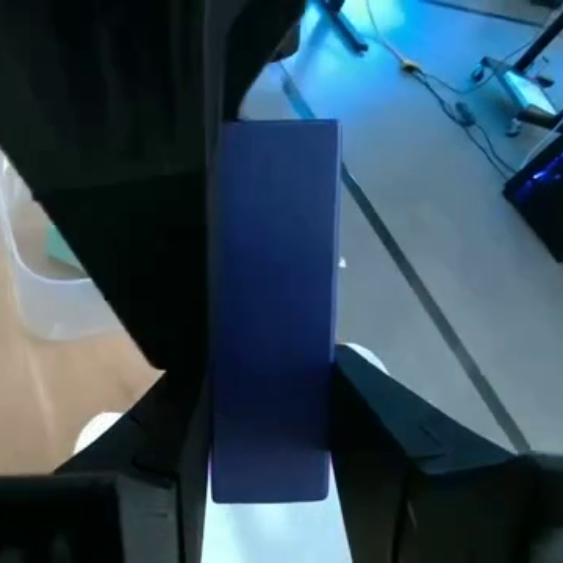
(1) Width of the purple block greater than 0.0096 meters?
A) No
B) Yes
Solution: B) Yes
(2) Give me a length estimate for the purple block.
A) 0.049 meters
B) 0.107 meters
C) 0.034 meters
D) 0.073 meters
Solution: D) 0.073 meters
